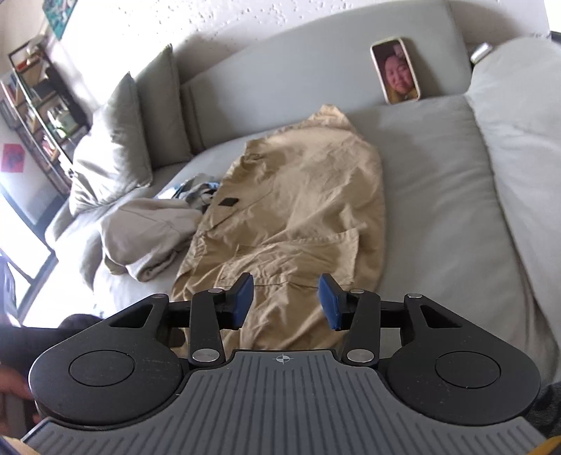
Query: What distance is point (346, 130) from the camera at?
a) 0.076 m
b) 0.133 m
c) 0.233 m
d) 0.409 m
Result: d
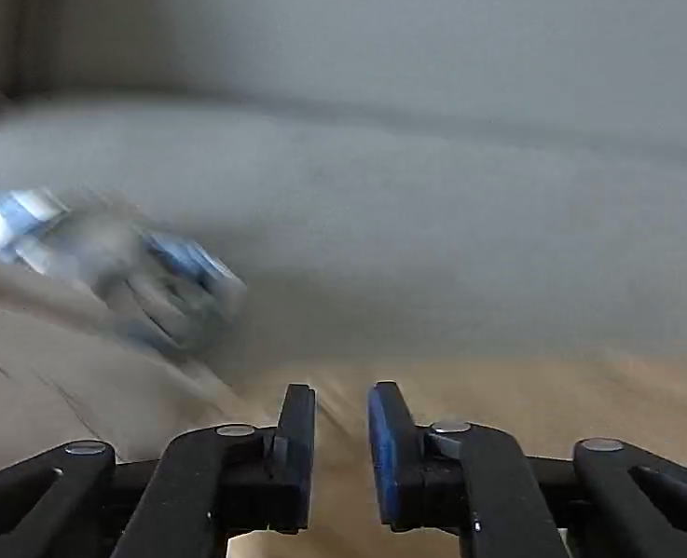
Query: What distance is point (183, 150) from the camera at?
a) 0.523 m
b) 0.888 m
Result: a
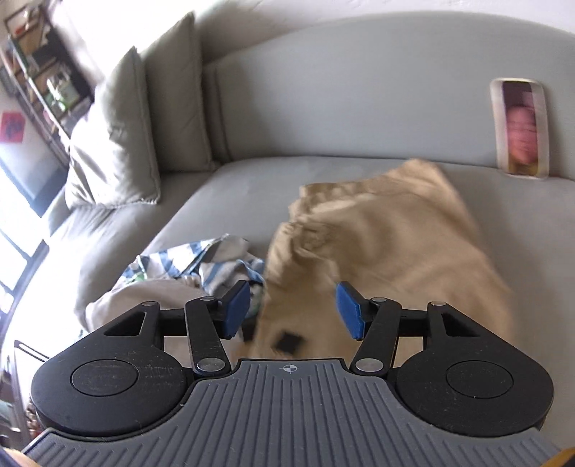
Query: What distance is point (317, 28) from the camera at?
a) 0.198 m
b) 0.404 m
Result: b
